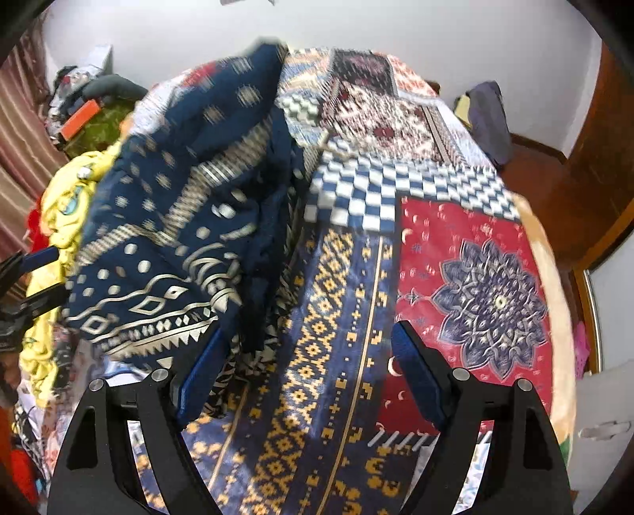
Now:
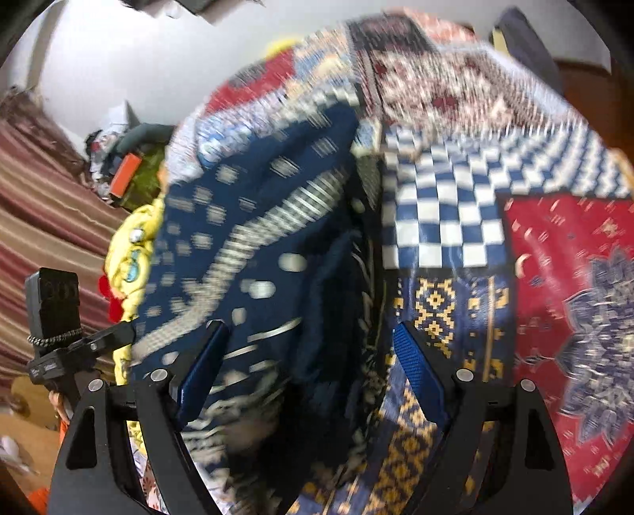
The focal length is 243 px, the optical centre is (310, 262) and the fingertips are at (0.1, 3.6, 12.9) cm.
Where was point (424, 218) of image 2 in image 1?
[340, 193]
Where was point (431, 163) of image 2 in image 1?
[356, 165]
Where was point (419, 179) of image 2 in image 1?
[344, 171]
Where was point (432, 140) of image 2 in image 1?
[362, 153]
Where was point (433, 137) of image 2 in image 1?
[363, 151]
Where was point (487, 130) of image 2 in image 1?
[408, 157]
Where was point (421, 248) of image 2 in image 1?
[333, 211]
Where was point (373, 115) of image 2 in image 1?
[324, 126]
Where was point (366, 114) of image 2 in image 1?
[319, 124]
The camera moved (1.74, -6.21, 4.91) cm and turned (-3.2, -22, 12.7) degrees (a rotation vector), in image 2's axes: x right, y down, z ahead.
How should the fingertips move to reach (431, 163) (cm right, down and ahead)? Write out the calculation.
Same point in image 1: (356, 165)
Lens distortion: too large to triangulate
Depth by eye ≈ 19.6 cm
Right of the camera ≈ 11.5 cm
Down from the camera ≈ -9.4 cm
Offset = (right, down, depth) − fingertips = (11.5, -9.4, 19.6) − (0.1, 3.6, 12.9) = (11.4, -13.0, 6.7) cm
Between the fingers? no
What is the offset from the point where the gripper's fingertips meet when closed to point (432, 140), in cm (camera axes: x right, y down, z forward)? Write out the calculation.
Same point in image 1: (362, 153)
Lens distortion: too large to triangulate
Depth by eye ≈ 20.4 cm
Right of the camera ≈ 12.6 cm
Down from the camera ≈ -12.6 cm
Offset = (right, down, depth) − fingertips = (12.6, -12.6, 20.4) − (0.1, 3.6, 12.9) = (12.5, -16.2, 7.5) cm
Between the fingers? no
